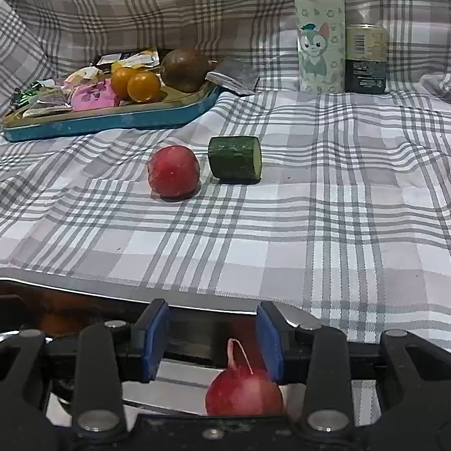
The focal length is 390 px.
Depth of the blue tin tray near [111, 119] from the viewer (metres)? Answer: 0.438
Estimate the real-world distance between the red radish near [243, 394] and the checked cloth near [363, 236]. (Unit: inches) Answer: 5.4
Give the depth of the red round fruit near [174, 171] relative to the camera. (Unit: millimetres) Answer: 294
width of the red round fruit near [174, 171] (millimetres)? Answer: 40
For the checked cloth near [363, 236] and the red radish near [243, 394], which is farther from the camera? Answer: checked cloth
